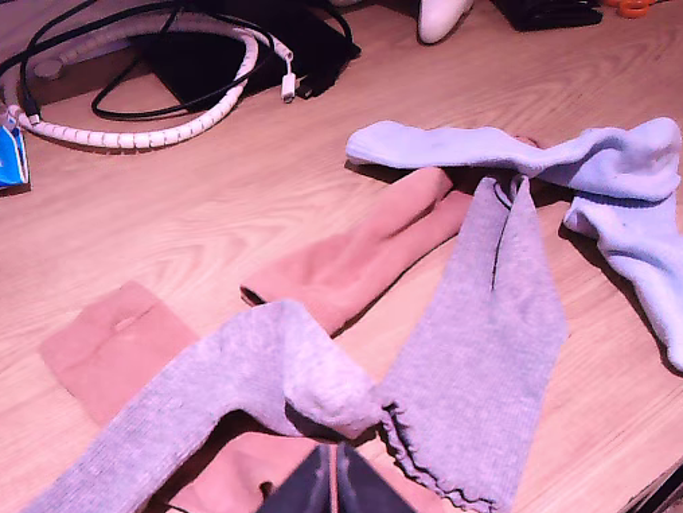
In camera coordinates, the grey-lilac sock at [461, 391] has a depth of 33.2 centimetres.
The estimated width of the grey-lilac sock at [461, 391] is 7.7 centimetres.
